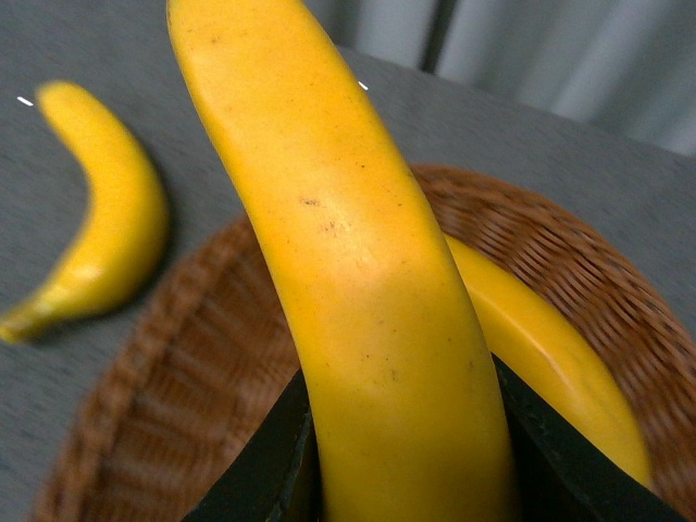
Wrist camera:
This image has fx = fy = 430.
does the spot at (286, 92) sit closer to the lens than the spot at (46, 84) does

yes

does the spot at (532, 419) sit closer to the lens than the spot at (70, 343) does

yes

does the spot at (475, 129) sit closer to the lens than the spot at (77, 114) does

no

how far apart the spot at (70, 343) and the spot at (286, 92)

roughly 22.1 centimeters

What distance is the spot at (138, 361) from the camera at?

roughly 17.0 centimeters

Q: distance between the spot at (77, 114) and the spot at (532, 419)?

roughly 31.6 centimeters

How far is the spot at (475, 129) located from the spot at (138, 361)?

roughly 32.5 centimeters

